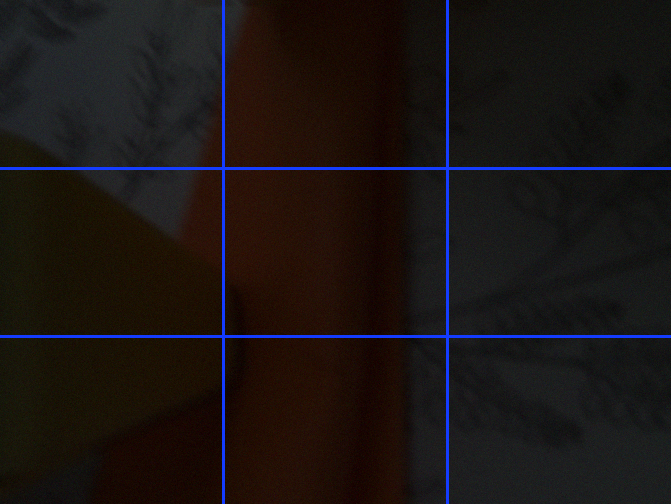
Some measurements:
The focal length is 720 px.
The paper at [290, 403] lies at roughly 8.6 centimeters from the camera.
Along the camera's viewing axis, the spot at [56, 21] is 13.2 centimeters out.
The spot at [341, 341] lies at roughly 8.4 centimeters from the camera.
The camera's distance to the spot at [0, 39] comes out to 14.3 centimeters.
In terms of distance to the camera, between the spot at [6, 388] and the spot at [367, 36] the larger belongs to the spot at [367, 36].
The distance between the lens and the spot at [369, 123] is 8.8 centimeters.
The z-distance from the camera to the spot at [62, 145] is 12.7 centimeters.
